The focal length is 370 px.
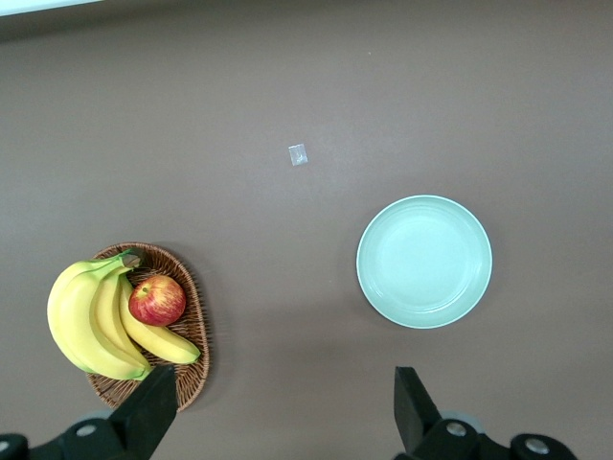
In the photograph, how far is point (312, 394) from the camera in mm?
587

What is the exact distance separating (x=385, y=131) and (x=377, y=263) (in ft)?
0.653

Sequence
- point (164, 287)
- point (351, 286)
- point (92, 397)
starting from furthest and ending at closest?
1. point (92, 397)
2. point (351, 286)
3. point (164, 287)

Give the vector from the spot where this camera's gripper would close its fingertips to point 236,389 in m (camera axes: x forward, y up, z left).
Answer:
(0.431, -0.188, 0.108)

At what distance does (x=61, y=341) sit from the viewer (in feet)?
1.676

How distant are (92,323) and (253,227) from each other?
10.29 inches

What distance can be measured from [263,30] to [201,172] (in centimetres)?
24.0

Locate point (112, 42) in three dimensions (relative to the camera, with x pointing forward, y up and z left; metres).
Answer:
(0.585, 0.305, 0.313)

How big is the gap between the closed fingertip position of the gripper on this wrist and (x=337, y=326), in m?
0.426

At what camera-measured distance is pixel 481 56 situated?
547mm

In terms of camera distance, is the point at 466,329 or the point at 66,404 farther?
the point at 66,404

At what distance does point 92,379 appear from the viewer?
59.0cm

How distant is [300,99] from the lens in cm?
56.8

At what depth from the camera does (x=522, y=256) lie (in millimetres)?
556

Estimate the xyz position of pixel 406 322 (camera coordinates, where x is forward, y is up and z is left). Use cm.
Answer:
(54.9, -13.1, -14.4)

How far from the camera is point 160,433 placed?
133 mm

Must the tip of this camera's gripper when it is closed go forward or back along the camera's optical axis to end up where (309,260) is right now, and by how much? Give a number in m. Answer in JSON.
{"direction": "forward", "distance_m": 0.414}

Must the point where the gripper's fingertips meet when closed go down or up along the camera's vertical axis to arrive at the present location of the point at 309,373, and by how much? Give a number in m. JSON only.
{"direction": "down", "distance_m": 0.157}

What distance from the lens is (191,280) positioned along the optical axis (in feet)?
1.848

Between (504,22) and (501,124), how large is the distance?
0.148 metres

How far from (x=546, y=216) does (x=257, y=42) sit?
0.511 m

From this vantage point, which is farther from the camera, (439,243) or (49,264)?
(49,264)

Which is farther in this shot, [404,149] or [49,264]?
[49,264]

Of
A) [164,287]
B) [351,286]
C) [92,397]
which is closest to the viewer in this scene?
[164,287]

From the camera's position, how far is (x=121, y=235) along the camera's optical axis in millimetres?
598

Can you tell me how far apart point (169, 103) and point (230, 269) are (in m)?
0.279

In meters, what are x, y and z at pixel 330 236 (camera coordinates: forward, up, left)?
(0.574, -0.003, -0.033)
